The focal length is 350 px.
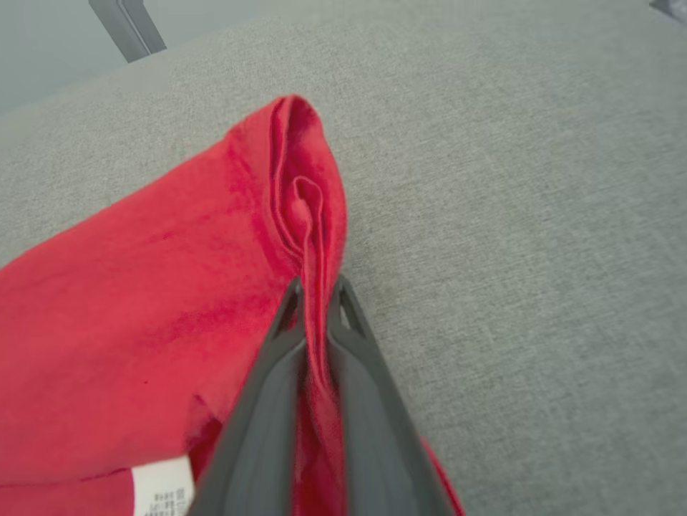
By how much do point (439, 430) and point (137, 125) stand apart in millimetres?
247

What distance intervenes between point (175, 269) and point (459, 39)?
8.79 inches

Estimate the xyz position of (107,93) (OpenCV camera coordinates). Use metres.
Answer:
(-0.189, -0.133, 0.259)

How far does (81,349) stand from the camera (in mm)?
130

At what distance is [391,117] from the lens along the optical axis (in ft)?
0.640

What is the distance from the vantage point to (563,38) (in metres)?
0.223

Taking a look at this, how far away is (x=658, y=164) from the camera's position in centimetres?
16.4

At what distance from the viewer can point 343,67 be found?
22.7cm

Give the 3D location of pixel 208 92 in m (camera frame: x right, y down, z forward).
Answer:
(-0.093, -0.114, 0.231)

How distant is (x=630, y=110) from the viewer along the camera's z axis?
18.5cm

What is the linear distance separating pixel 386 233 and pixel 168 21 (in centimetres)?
57.8

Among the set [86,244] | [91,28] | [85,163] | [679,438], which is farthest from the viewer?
[91,28]

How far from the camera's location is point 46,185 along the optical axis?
0.200 m

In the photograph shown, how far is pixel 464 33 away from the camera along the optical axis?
0.235 metres

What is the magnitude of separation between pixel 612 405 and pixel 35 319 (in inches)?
8.85

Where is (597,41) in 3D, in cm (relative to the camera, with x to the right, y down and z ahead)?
(15.2, -12.9, 21.9)

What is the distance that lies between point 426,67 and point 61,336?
0.240 m

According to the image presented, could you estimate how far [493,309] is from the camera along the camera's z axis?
13.8cm

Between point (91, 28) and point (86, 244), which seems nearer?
point (86, 244)

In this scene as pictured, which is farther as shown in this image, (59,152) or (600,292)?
(59,152)

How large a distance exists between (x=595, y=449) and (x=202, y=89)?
27.6 cm

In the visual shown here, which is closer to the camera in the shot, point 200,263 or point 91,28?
point 200,263

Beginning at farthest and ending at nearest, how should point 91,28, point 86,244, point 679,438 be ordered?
point 91,28 > point 86,244 > point 679,438
